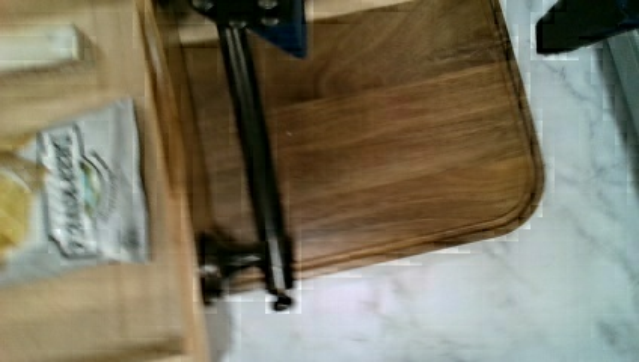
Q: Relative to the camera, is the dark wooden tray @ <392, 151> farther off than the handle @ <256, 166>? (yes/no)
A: Yes.
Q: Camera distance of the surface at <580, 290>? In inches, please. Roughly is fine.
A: 16 inches.
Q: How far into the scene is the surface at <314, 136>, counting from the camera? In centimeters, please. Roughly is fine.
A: 40 centimeters.
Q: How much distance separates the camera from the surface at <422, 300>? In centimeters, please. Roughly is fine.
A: 40 centimeters.
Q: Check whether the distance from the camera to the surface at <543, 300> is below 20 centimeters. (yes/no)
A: No.
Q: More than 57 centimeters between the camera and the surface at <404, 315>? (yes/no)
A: No.
